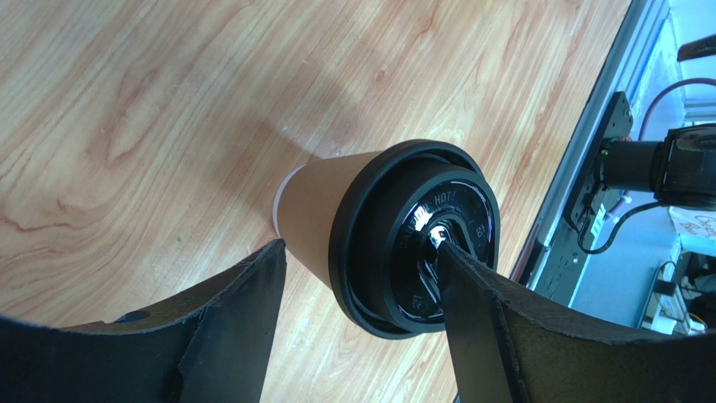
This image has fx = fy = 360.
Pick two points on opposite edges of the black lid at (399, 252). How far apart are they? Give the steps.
Real span ≈ 8.5 cm
Edge pixels: (347, 315), (475, 163)
Span in pixels = sqrt((475 - 347)^2 + (315 - 163)^2) = 199 px
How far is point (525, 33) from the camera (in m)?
0.347
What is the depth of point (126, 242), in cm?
17.4
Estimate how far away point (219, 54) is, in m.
0.187
